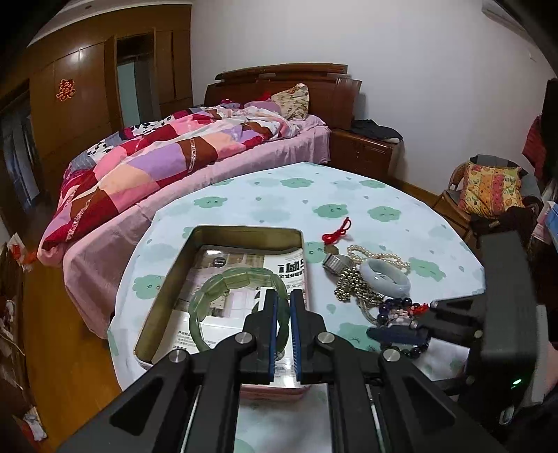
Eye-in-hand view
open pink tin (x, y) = x=244, y=232
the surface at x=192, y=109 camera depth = 193 cm
